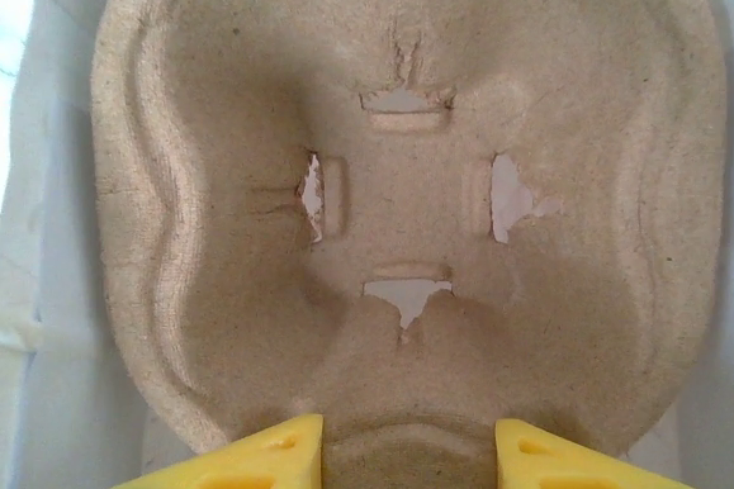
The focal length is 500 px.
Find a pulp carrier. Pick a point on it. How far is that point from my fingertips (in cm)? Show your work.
Where the fingertips would meet: pixel (407, 442), depth: about 9.3 cm
Pulp carrier: pixel (406, 198), depth: about 11.5 cm
Ahead = object depth - fingertip depth = 11.5 - 9.3 = 2.2 cm
Right of the fingertips: about 0.0 cm
Down from the fingertips: about -4.8 cm
Distance = sqrt(ahead^2 + right^2 + down^2) = sqrt(2.2^2 + 0.0^2 + (-4.8)^2) = 5.3 cm
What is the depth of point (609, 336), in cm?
8.7
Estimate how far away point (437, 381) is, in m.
0.086
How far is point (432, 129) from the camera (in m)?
0.112
